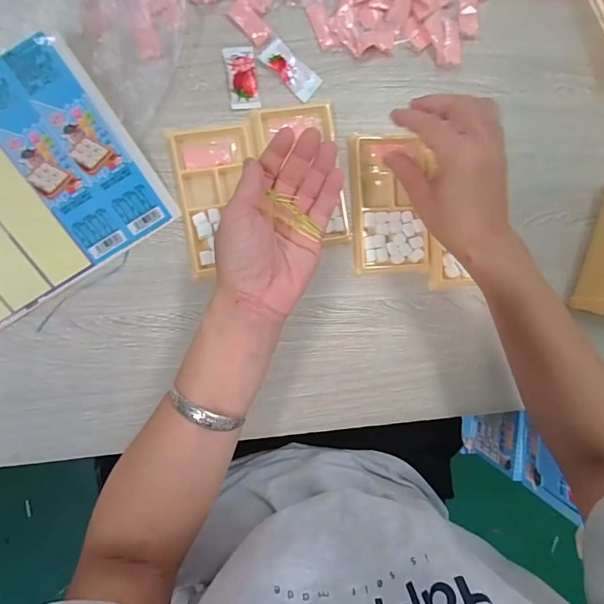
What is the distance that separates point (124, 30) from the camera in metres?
0.34

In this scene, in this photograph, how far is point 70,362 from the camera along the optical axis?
0.37 m

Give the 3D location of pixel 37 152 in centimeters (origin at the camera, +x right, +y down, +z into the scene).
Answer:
(-22.7, -12.9, 34.7)

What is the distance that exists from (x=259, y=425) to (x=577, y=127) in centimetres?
45.6

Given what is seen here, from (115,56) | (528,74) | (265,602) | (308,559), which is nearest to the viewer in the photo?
(265,602)

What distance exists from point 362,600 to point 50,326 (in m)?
0.33

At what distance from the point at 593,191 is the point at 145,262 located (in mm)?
472

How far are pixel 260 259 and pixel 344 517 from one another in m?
0.19

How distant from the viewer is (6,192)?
1.242 ft

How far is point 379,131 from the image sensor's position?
0.41 meters

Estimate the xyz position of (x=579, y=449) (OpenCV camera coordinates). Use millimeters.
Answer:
(219, 116, 319)

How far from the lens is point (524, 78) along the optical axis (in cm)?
42.0

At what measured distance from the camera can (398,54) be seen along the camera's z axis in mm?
397

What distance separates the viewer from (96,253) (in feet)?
1.21

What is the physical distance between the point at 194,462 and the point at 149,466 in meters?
0.03

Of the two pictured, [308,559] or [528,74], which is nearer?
[308,559]

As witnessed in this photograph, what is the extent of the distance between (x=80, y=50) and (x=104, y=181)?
0.361 feet

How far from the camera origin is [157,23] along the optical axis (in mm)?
358

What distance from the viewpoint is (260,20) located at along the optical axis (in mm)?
379

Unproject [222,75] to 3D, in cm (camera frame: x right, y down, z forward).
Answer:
(-7.5, -21.3, 38.0)

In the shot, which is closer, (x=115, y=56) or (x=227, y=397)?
(x=227, y=397)

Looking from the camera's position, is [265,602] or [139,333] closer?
[265,602]

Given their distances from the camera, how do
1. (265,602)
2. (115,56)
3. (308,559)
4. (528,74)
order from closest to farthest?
(265,602)
(308,559)
(115,56)
(528,74)
